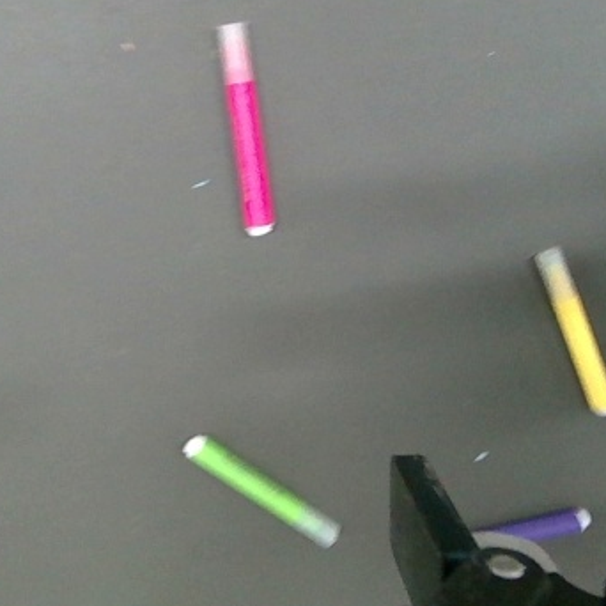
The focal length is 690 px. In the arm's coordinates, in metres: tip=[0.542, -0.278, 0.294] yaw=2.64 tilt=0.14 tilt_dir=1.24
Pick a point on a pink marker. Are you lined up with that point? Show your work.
Pink marker: pixel (243, 107)
Where the gripper would land: (209, 237)
Offset right in the picture ≈ 0.023 m
Offset up in the picture ≈ 0.085 m
Picture right, in the arm's axes = (cos(yaw), sin(yaw)) = (cos(2.64), sin(2.64)) = (-0.877, 0.481)
Picture up, in the arm's axes = (-sin(yaw), cos(yaw)) = (-0.481, -0.877)
Move = offset right × picture right + offset up × picture up = 0.023 × (-0.877, 0.481) + 0.085 × (-0.481, -0.877) = (-0.061, -0.063) m
Target = tip + move = (0.542, -0.278) + (-0.061, -0.063) = (0.481, -0.341) m
Distance to move = √((-0.061)² + (-0.063)²) = 0.088 m
Lined up (within 0.02 m)? 0.088 ≥ 0.02, so no
